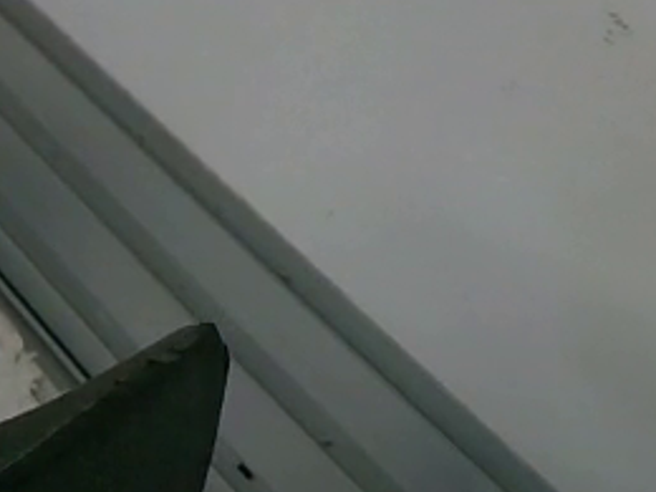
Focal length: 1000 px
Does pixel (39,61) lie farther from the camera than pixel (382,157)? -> Yes
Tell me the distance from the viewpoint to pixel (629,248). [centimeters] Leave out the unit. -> 26.6
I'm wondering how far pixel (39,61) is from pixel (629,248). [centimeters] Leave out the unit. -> 23.3
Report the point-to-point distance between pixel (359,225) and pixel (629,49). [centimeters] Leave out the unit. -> 9.7
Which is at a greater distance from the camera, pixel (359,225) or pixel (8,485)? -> pixel (359,225)
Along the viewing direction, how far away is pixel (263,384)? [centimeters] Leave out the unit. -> 31.1
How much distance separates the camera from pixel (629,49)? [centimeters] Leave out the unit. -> 27.9
